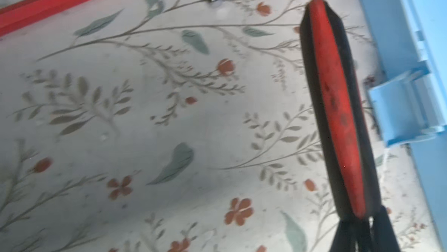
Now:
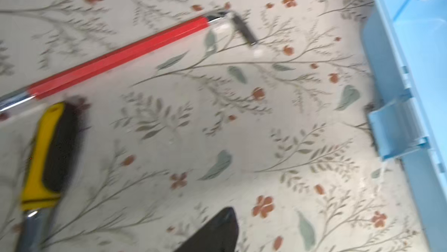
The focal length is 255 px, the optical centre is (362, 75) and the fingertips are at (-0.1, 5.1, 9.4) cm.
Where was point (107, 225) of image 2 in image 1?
out of view
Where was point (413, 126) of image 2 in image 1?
[429, 110]
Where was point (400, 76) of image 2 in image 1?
[413, 45]
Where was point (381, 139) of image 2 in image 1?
[384, 120]
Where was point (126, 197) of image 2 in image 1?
[43, 215]
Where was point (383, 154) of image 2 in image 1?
[386, 139]
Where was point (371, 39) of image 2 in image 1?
out of view
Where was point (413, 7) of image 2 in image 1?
out of view
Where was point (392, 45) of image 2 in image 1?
[402, 3]
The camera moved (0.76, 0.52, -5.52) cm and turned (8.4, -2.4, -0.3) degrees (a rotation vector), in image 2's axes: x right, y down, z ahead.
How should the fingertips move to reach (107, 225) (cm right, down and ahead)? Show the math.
In image 1: out of view, so can't triangulate
Depth ≈ 17.8 cm
Right of the camera ≈ -17.9 cm
Down from the camera ≈ 9.8 cm
From the fingertips = (right, down, depth) - fingertips = (-17.9, 9.8, 17.8) - (-0.1, 5.1, 9.4) = (-17.8, 4.7, 8.4) cm
Between the fingers? no
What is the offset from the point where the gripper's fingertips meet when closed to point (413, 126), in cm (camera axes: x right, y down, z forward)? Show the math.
In image 1: (429, 110)
Lens distortion: small
With the camera's turn undone = (429, 110) rotated by (-8.4, 2.4, 0.3) degrees = (443, 150)
Disparity in x = 443 - 413 = 30 px
Pixels from centre = 443 - 362 = 81 px
Depth = (focal length × move right - pixels from centre × move ahead) / disparity = (255 × 0.76 - 81 × (-5.52)) / 30 = (193.8 - (-447.12)) / 30 = 640.92 / 30 = 21.4 cm
Right of the camera ≈ 4.2 cm
Down from the camera ≈ 4.0 cm
From the fingertips = (right, down, depth) - fingertips = (4.2, 4.0, 21.4) - (-0.1, 5.1, 9.4) = (4.3, -1.1, 12.0) cm
Between the fingers? no
